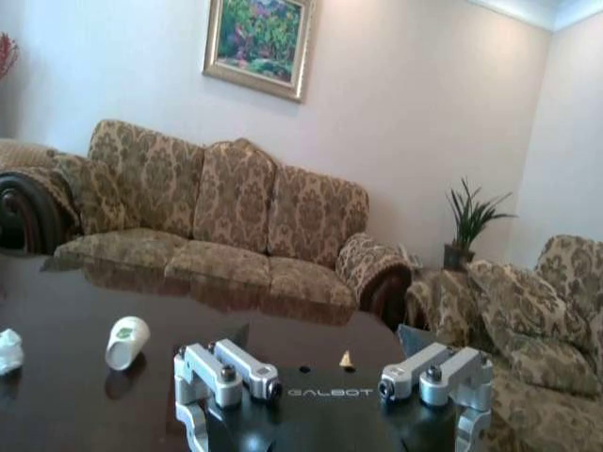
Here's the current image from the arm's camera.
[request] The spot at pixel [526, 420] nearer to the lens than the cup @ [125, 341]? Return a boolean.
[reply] false
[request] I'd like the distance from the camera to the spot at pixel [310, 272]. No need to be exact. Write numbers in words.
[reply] seven feet
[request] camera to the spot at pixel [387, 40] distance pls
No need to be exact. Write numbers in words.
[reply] nine feet
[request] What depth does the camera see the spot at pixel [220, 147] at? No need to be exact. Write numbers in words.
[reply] eight feet
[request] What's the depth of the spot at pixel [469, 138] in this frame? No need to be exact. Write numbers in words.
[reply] ten feet
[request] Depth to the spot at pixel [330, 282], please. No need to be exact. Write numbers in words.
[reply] seven feet
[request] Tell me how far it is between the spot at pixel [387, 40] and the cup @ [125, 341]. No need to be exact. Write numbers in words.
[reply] nine feet
